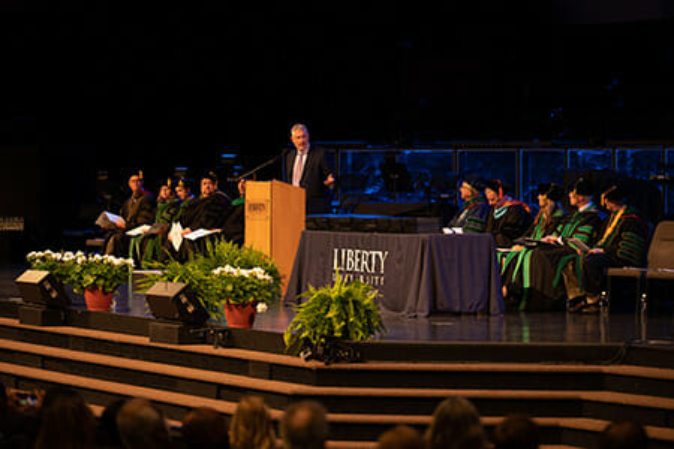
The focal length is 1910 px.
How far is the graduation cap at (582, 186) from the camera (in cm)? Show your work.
Opposite edges: (571, 188), (594, 188)
Actual size ≈ 21.0 cm
Size in pixels = 594 - 571 = 23 px
Distance = focal length * actual size / size in pixels = 1910 * 21.0 / 23 = 1743.9 cm
